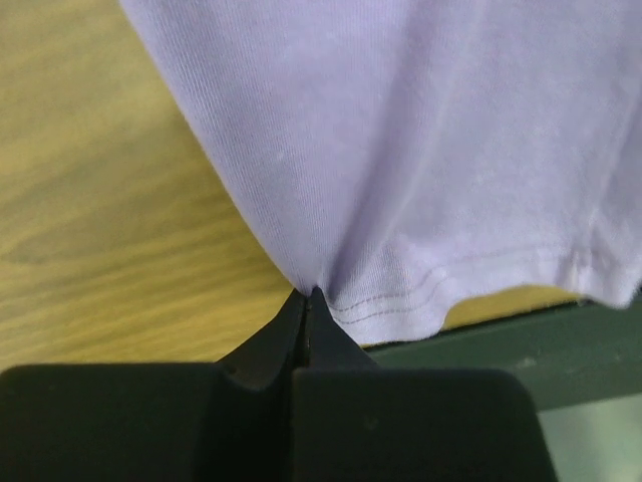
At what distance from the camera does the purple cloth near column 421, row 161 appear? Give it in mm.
112 mm.

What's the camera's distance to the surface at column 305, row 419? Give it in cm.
3.1 cm.

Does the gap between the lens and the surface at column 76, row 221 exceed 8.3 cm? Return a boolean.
True

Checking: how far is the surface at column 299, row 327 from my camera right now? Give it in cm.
10.2 cm.

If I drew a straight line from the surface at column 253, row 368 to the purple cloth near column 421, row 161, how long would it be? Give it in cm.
7.3 cm.

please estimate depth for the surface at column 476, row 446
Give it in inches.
1.2 in.

